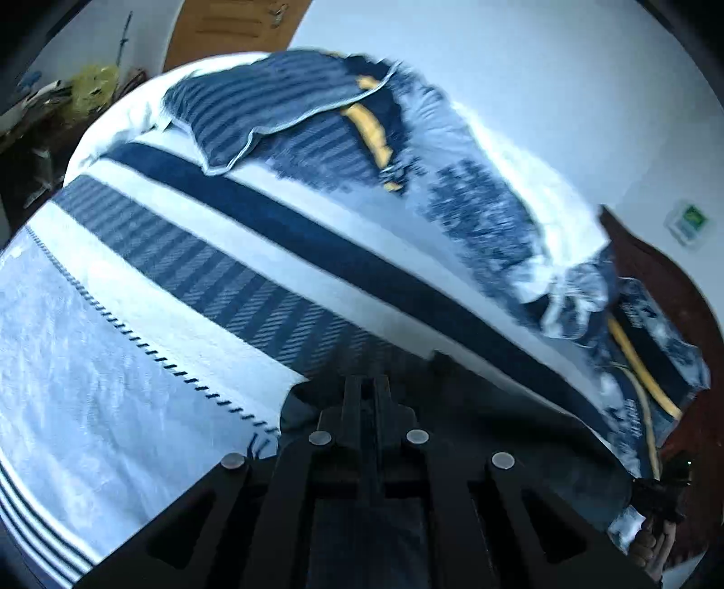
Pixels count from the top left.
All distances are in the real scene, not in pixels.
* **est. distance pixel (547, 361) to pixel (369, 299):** 19in
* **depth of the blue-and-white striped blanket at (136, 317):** 9in
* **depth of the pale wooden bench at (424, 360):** not in the image
